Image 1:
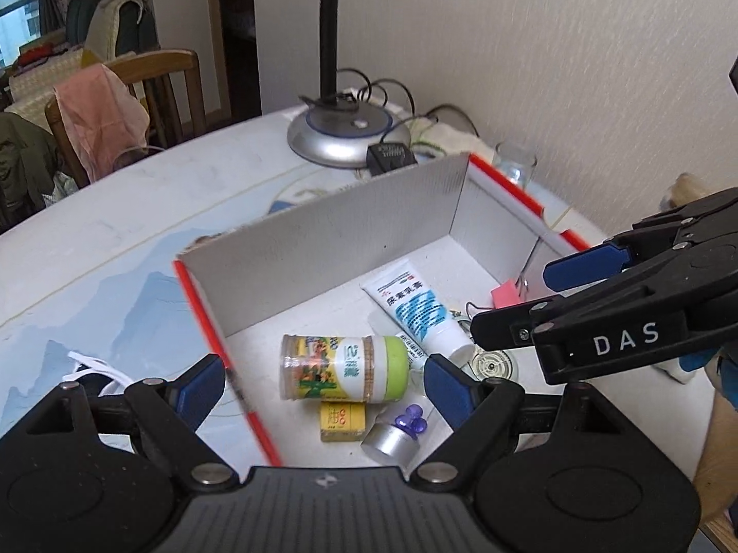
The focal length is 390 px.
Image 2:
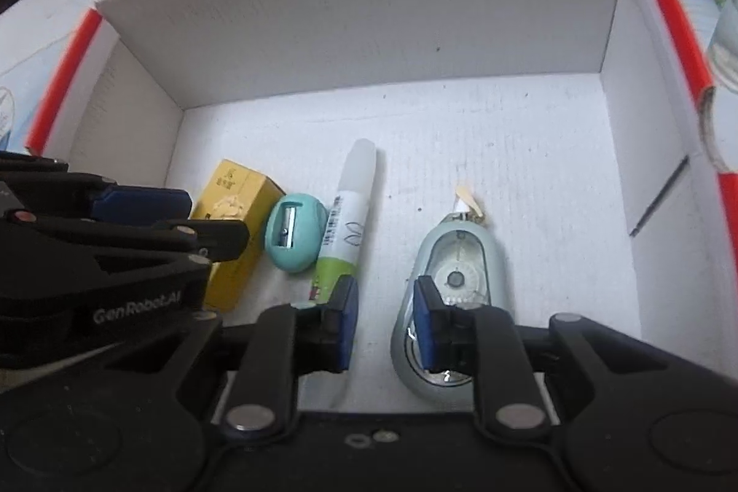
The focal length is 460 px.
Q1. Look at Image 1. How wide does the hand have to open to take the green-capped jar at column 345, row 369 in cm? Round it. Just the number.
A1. 4

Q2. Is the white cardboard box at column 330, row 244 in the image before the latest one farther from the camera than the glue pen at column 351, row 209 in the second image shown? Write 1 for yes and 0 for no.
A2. 1

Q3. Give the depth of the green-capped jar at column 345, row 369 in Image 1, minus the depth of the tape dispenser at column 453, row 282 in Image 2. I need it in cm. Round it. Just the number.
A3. 4

